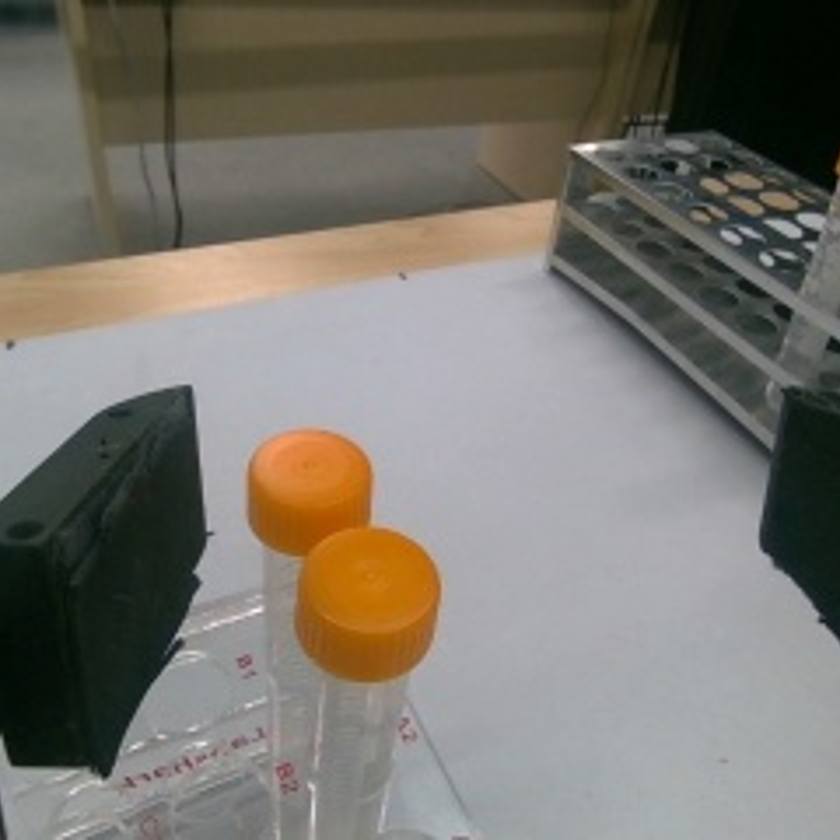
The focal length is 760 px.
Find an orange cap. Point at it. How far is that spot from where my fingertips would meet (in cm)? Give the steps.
Where the fingertips would meet: at (473, 433), depth: about 11.2 cm
Orange cap: at (365, 582), depth: about 10.9 cm
Forward = object depth - fingertip depth = 10.9 - 11.2 = -0.3 cm
Right of the fingertips: about -1.6 cm
Down from the fingertips: about 2.1 cm
Straight-line distance = sqrt(forward^2 + right^2 + down^2) = sqrt((-0.3)^2 + (-1.6)^2 + 2.1^2) = 2.7 cm
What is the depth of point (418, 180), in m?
2.309
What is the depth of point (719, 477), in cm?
31.5
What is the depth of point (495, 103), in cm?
162.4
